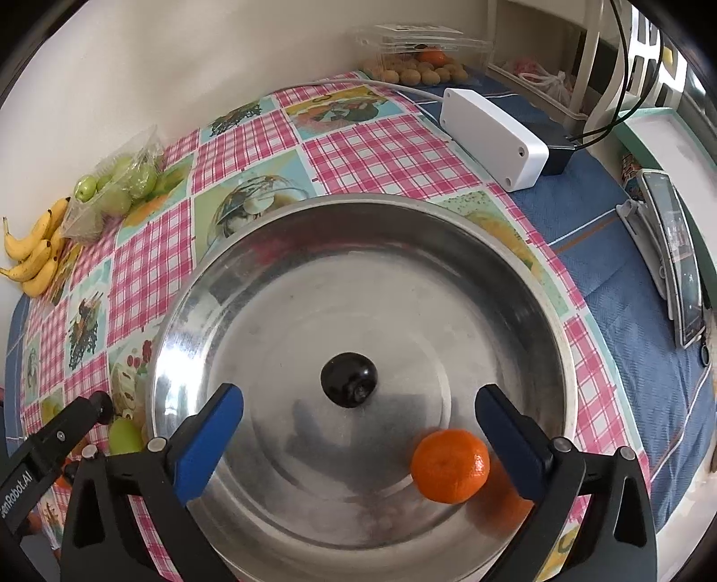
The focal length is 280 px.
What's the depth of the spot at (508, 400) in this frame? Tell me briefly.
Its depth is about 8.8 centimeters.
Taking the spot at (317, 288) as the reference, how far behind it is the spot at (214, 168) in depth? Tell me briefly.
Around 7.0 centimeters deeper.
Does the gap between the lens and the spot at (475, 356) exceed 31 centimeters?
No
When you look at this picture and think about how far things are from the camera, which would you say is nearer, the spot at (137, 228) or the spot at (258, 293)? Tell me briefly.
The spot at (258, 293) sits closer.
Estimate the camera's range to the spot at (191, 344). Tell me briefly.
That's 15.0 centimeters.
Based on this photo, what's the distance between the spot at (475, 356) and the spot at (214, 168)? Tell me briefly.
That's roughly 30.1 centimeters.
